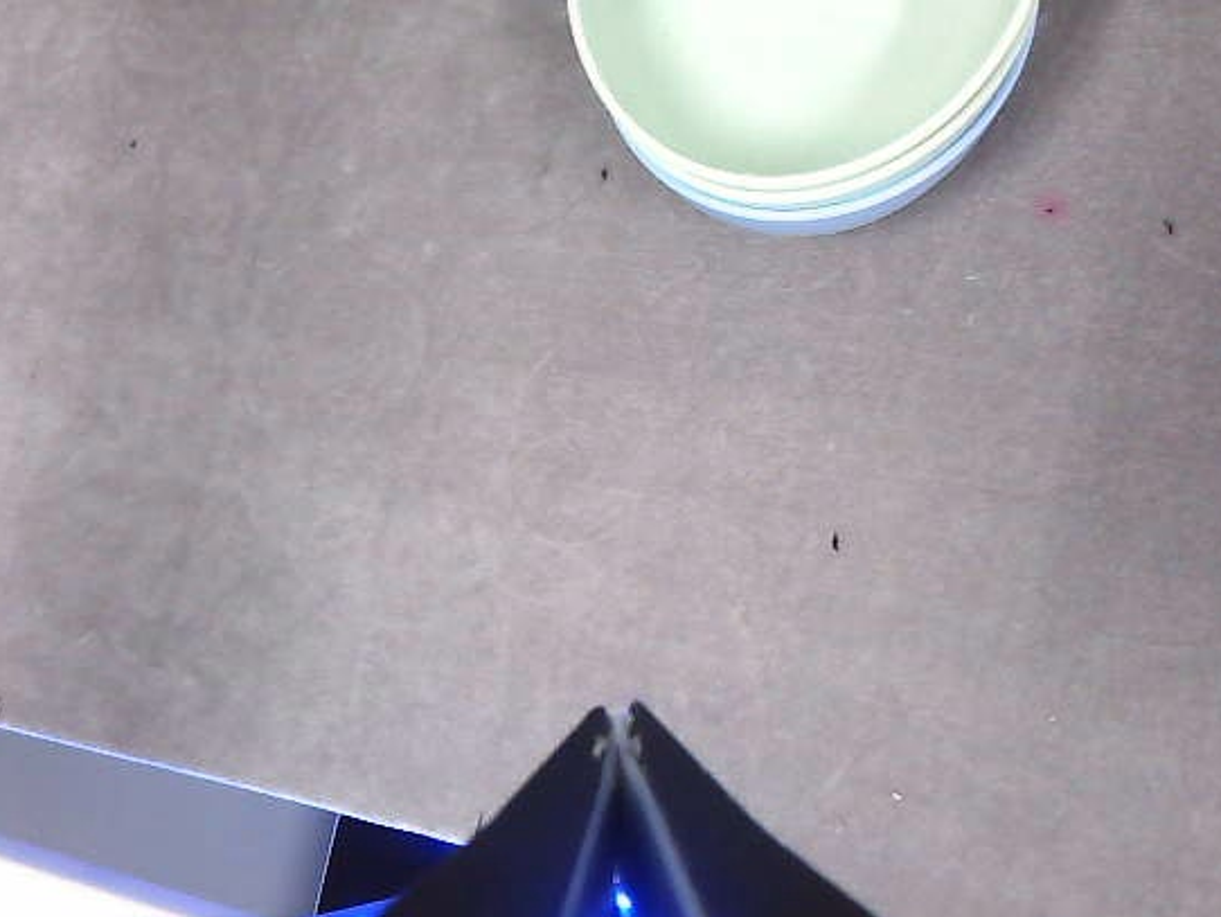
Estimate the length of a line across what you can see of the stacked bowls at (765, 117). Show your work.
True size ~ 11.3 cm
Endpoints: (611, 117), (994, 117)
Apparent size = 994 - 611 = 383 px
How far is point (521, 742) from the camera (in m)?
0.37
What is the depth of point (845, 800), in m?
0.34
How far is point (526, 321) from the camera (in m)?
0.39
